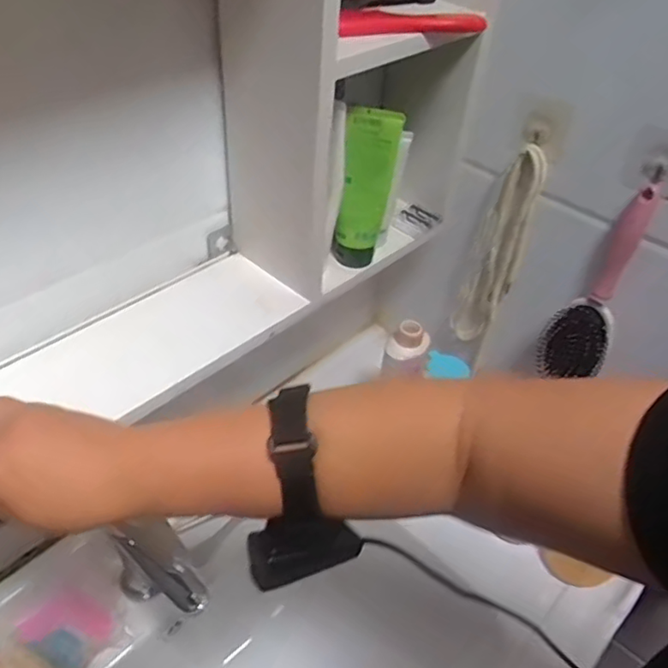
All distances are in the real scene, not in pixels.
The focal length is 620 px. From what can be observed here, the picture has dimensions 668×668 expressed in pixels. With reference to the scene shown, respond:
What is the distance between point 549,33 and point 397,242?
23.5 cm

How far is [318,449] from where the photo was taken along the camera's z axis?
36.1 centimetres

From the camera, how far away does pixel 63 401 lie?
1.849 feet

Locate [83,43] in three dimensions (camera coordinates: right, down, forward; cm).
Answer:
(-20.3, -23.5, 49.8)

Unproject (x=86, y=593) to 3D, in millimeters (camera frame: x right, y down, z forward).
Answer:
(-254, 267, 634)

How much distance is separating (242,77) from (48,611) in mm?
543

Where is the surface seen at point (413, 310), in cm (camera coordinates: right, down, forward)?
(10.6, -3.1, 82.3)

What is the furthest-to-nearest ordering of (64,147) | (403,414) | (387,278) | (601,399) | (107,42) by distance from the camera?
(387,278) > (64,147) > (107,42) > (403,414) > (601,399)

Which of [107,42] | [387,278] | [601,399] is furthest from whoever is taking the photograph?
[387,278]

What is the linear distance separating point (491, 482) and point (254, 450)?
13.5 centimetres

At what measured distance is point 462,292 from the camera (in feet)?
2.485

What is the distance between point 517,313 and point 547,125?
0.738 feet

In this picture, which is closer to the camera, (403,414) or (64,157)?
(403,414)

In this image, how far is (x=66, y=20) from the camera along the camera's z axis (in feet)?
1.604

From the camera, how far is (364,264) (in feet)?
1.977

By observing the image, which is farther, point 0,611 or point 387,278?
point 387,278

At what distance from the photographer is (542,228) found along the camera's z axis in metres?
0.666

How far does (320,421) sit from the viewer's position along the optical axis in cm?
37.0

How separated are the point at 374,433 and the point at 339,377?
1.615ft

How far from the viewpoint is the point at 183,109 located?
516 millimetres

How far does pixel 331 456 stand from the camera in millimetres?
359

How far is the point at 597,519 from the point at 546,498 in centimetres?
2.6

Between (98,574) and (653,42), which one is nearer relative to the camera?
(653,42)
